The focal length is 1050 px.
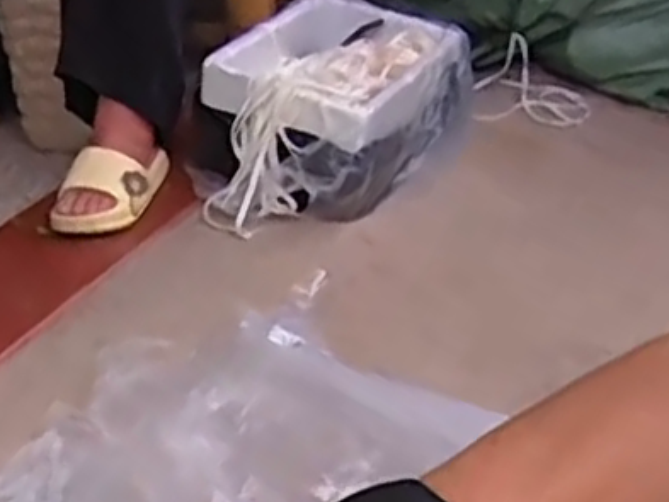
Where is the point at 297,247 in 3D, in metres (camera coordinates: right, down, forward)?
(-0.048, -0.004, 1.314)

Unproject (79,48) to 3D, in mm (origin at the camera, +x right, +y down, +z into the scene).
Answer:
(-338, -268, 1369)

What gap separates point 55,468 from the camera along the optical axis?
944 mm

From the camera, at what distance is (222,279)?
1.233 meters

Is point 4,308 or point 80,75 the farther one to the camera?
point 80,75

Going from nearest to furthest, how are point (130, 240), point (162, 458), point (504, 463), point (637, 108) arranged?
point (504, 463) < point (162, 458) < point (130, 240) < point (637, 108)

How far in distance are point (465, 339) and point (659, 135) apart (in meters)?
0.637

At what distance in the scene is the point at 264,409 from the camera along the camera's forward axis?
1046 mm

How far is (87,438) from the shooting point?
1.020m

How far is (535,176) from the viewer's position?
5.034 feet

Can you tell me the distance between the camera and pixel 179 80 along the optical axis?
4.726 ft

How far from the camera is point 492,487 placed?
32.3cm

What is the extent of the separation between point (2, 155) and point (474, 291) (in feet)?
2.433

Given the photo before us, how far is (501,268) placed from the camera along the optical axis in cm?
133.7

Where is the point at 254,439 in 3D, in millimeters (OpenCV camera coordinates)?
(-79, 185, 1035)

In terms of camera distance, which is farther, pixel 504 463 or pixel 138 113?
pixel 138 113

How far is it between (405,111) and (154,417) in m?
0.569

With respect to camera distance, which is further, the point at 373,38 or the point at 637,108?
the point at 637,108

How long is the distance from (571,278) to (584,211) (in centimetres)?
18.8

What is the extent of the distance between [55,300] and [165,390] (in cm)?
21.7

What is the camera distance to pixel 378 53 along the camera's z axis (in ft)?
4.937

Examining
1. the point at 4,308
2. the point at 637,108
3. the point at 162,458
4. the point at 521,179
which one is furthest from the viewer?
the point at 637,108

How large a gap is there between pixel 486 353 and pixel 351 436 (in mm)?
257
